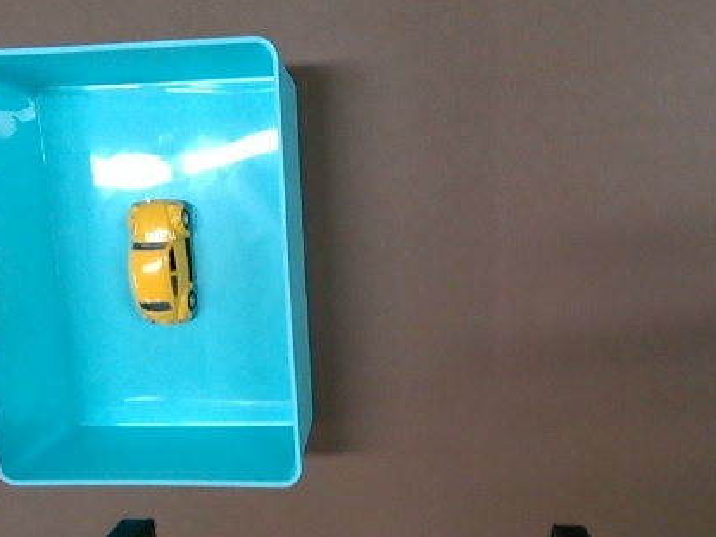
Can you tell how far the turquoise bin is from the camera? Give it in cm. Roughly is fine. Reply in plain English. The estimated depth of the turquoise bin from the camera is 56 cm.
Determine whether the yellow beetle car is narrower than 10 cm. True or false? true
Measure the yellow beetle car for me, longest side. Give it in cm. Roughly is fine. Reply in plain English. Taking its longest dimension, the yellow beetle car measures about 10 cm.
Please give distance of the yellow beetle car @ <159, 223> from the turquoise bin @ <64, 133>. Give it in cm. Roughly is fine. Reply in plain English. The vector from the yellow beetle car @ <159, 223> to the turquoise bin @ <64, 133> has a length of 12 cm.
